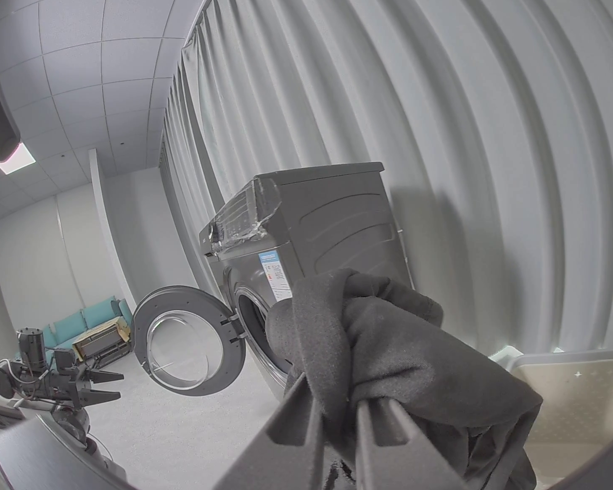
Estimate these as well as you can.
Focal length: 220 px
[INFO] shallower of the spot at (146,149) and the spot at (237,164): The spot at (237,164).
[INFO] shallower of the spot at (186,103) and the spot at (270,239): The spot at (270,239).
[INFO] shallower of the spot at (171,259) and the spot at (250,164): The spot at (250,164).
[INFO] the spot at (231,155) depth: 1.51 m.
